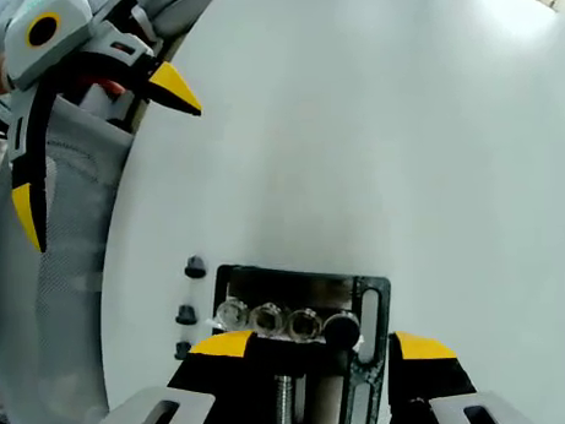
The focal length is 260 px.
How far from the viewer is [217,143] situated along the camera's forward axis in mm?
243

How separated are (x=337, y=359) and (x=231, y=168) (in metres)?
0.177

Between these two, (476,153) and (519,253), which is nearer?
(519,253)

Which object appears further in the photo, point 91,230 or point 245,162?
point 91,230

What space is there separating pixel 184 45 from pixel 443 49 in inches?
14.18

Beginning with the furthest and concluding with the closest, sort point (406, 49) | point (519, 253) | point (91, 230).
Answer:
point (91, 230) > point (406, 49) > point (519, 253)

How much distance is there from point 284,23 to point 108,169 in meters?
0.294

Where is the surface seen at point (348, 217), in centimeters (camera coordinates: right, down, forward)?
(5.0, 0.4, 19.4)

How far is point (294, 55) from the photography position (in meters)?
0.257

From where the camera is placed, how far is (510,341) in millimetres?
131

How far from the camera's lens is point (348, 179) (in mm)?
202

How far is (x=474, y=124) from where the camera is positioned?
0.620ft

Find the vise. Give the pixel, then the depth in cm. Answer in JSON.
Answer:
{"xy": [373, 315], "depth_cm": 16.8}

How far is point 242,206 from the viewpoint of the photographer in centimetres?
21.7

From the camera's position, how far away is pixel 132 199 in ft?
0.834

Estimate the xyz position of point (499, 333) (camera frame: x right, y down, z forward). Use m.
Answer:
(0.169, 0.100, 0.136)

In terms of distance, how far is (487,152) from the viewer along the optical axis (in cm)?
17.9

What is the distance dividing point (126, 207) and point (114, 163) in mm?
73

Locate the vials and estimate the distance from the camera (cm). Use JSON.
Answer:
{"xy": [270, 320], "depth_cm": 14.5}
